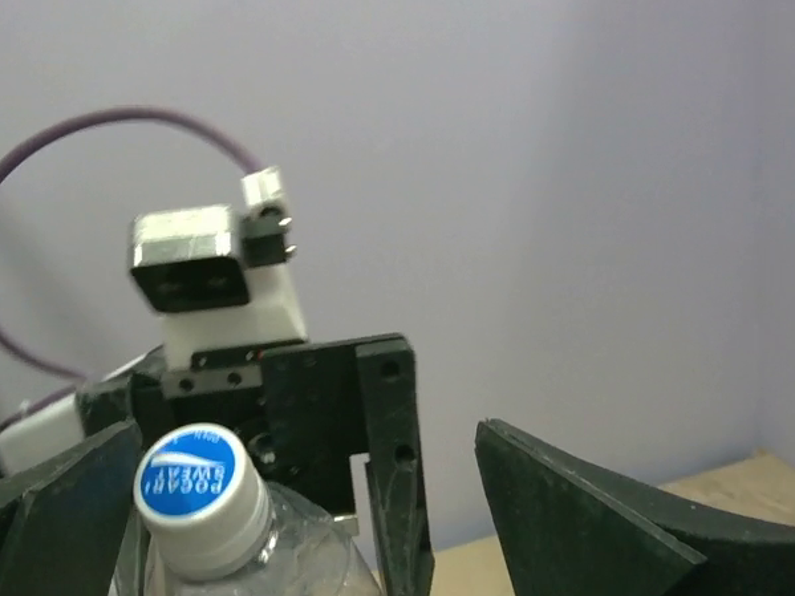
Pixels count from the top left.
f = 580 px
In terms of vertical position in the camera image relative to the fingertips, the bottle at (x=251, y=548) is further down.
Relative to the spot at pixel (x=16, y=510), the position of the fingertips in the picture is higher.
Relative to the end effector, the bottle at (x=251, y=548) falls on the left.
